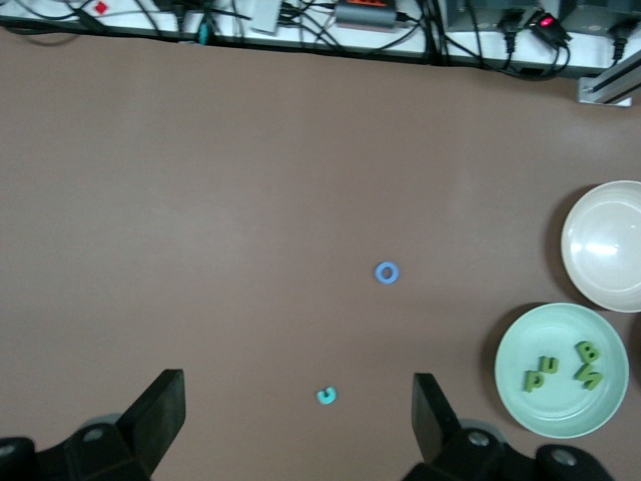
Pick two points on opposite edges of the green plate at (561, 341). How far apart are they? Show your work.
Actual span ≈ 19.9 cm
Opposite edges: (561, 303), (561, 438)
Span in pixels = 438 - 303 = 135 px
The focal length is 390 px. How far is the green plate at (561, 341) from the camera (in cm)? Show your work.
Depth = focal length · actual span / span in pixels = 390 · 19.9 / 135 = 57.5 cm
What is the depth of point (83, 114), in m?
0.593
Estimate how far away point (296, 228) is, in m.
0.595
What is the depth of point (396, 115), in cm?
60.5
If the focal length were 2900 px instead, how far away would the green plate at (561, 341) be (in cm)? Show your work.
Depth = focal length · actual span / span in pixels = 2900 · 19.9 / 135 = 427.5 cm
